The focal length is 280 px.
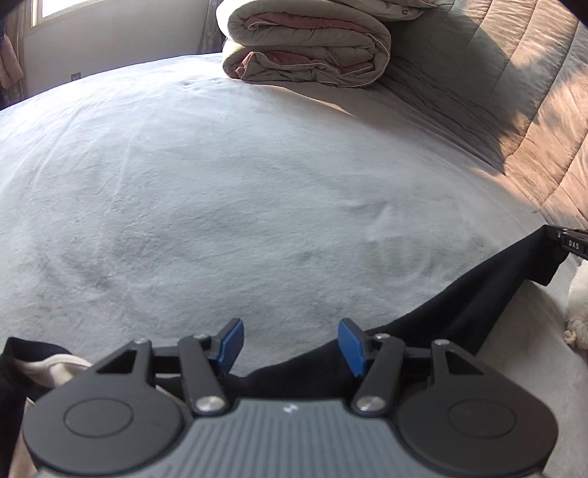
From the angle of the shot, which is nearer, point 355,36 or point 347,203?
point 347,203

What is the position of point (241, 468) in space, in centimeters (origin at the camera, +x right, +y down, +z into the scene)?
(-0.9, 4.1, 4.2)

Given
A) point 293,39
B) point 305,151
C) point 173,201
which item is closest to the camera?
point 173,201

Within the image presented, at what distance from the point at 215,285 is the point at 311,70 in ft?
2.366

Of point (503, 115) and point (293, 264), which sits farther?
point (503, 115)

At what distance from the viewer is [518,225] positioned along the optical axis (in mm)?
366

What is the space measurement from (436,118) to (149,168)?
0.712 meters

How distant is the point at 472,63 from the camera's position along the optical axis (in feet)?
1.608

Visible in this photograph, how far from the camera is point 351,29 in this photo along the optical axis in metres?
0.587

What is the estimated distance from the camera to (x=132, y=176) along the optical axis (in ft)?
1.027

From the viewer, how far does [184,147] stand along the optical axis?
14.46 inches

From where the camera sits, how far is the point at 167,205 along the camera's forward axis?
283 millimetres

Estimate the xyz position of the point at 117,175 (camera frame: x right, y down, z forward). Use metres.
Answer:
(-0.237, -0.115, 0.311)

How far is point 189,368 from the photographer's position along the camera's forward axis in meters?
0.078

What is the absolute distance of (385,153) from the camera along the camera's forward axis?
1.423ft

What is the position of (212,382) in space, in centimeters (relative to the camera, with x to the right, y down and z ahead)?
(-2.2, 3.5, 7.1)

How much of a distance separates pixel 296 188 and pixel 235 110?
0.273 metres

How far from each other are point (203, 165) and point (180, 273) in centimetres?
17.7

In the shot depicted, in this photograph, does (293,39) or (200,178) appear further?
(293,39)

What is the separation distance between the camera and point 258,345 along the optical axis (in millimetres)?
203

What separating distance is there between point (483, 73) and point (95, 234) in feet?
2.980

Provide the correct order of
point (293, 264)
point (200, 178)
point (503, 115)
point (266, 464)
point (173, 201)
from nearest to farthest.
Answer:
point (266, 464) → point (293, 264) → point (173, 201) → point (200, 178) → point (503, 115)

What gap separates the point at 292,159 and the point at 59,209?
1.087ft
